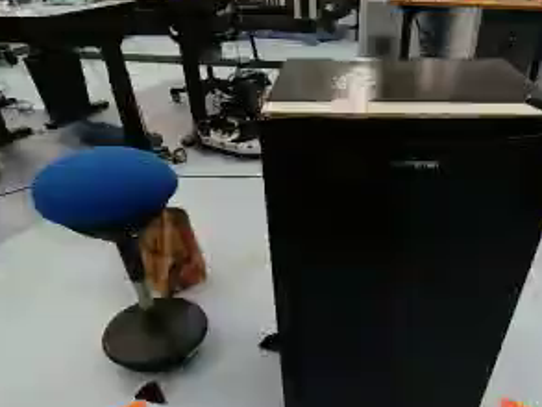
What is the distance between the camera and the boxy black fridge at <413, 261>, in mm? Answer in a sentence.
Along the camera's viewing axis, the boxy black fridge at <413, 261> is 734 millimetres out.
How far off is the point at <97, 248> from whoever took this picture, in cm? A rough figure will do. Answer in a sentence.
Along the camera's viewing axis, the point at <97, 248> is 192 centimetres out.
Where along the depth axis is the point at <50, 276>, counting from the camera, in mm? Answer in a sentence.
Relative to the camera, the point at <50, 276> sits at a depth of 1760 millimetres.
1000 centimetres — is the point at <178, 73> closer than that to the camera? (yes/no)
Yes
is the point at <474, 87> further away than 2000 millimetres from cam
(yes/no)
No
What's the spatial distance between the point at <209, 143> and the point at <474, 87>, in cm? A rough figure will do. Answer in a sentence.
The straight-line distance between the point at <209, 143> and the point at <474, 87> is 212 centimetres.
